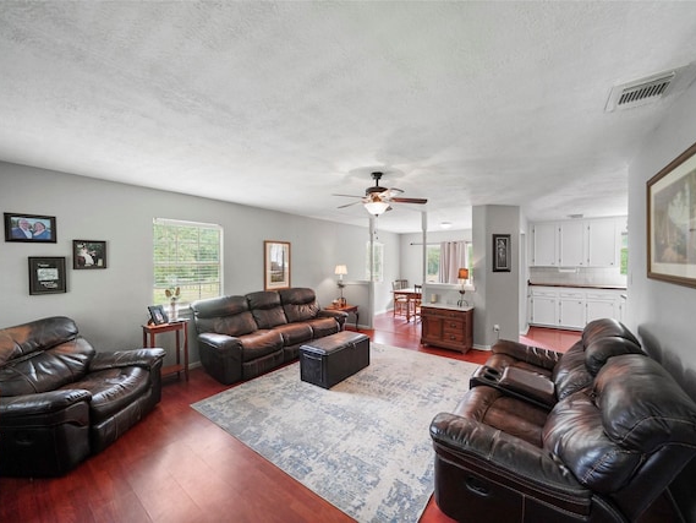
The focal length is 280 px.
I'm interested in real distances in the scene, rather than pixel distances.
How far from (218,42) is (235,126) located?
833 millimetres

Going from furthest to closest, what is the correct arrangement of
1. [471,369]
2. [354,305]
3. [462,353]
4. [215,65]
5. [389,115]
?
[354,305] > [462,353] > [471,369] > [389,115] > [215,65]

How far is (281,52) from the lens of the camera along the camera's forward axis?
1293 mm

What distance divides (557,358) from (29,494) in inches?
173

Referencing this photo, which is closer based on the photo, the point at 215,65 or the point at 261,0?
the point at 261,0

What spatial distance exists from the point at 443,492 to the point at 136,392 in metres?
2.74

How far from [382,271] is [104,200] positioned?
657cm

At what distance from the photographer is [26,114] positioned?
6.33ft

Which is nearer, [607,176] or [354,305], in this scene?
[607,176]

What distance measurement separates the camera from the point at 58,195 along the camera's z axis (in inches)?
124

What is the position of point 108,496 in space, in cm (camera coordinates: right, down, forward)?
(-158, 156, 192)

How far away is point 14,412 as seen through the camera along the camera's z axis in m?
2.04

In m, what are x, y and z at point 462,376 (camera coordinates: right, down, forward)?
(1.57, 1.55, 3.70)

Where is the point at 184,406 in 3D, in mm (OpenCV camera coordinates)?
(-1764, 1563, 3095)

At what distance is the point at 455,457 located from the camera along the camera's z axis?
59.0 inches

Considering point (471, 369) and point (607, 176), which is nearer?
point (607, 176)

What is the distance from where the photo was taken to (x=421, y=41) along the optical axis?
1.20 meters

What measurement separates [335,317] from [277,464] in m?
3.18

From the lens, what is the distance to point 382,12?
1071 mm

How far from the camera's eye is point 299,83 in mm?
1528

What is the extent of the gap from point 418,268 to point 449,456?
7.64 m

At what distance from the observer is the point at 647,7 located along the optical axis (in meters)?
1.00

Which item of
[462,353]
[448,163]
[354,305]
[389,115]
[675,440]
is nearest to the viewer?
[675,440]
